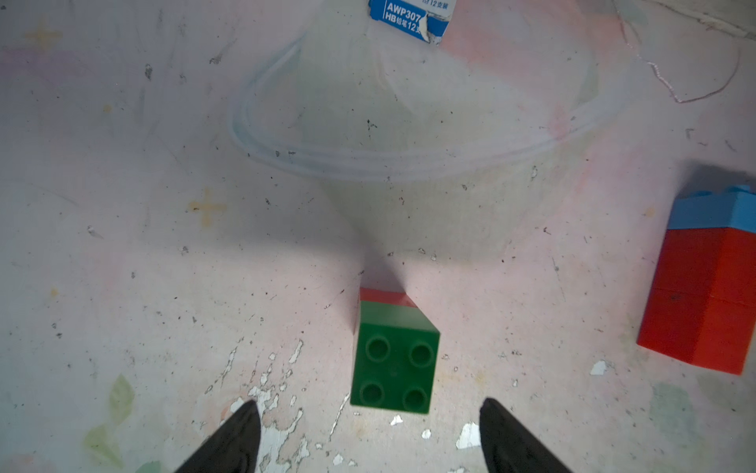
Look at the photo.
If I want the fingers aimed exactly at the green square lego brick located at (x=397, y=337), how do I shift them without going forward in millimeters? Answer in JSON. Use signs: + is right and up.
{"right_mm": 10, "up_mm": 16}
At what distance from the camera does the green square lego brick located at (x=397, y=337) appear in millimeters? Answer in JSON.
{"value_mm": 100}
